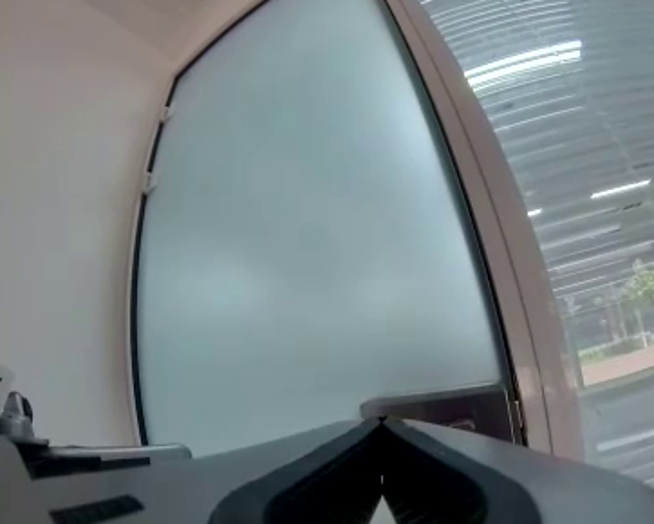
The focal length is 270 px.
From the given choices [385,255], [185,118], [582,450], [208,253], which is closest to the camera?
[582,450]

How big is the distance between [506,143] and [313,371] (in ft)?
1.274

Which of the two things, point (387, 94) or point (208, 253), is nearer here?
point (387, 94)

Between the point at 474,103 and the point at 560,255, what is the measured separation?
8.62 inches

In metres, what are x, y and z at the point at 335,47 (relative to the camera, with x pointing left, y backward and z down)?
(0.001, -0.499, -0.447)

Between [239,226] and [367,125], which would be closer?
[367,125]

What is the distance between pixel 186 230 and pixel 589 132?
2.523ft

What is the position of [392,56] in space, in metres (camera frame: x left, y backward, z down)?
(-0.099, -0.409, -0.362)

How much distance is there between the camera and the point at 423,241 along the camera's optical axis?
316 millimetres

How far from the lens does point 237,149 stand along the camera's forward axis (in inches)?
23.15

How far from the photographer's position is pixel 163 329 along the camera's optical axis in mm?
633

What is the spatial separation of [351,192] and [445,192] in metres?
0.135

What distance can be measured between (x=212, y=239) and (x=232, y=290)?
13.6cm

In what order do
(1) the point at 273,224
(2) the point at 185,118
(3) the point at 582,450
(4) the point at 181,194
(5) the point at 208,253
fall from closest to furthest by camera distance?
(3) the point at 582,450 < (1) the point at 273,224 < (5) the point at 208,253 < (4) the point at 181,194 < (2) the point at 185,118

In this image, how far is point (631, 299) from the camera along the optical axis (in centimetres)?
16.7

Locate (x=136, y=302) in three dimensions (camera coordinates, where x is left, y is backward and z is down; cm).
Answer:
(56.8, -75.0, 11.0)

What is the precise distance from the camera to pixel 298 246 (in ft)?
1.385

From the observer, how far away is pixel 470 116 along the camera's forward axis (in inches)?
11.38

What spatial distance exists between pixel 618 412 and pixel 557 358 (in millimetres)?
94

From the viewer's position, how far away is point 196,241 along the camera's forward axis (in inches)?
23.73

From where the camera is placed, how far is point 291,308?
0.405 meters

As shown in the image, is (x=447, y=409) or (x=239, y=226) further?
(x=239, y=226)

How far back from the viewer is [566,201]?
222 mm
